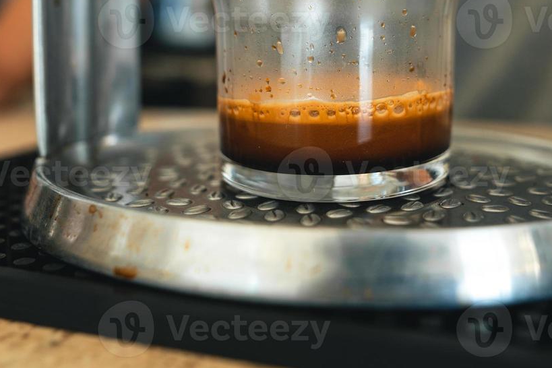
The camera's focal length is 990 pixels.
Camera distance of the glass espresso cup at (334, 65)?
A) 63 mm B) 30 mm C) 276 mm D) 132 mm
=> C) 276 mm
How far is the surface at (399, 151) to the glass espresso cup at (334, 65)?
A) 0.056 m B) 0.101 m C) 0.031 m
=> C) 0.031 m
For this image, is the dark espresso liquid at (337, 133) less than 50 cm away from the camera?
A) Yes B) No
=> A) Yes
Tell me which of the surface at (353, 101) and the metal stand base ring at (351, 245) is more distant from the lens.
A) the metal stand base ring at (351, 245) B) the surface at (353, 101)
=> B) the surface at (353, 101)
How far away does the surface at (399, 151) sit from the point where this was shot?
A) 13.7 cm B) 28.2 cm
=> B) 28.2 cm
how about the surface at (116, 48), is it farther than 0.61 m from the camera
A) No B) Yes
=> A) No
